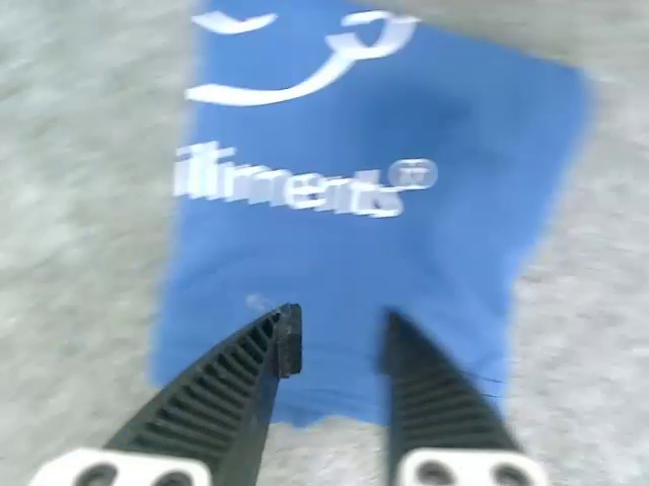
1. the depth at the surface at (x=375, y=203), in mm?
200 mm
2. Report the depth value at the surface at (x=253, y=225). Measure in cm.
19.6 cm
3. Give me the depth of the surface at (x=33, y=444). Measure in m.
0.206 m
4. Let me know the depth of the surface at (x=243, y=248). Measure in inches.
7.8 in
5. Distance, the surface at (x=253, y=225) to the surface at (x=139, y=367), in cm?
8.2 cm
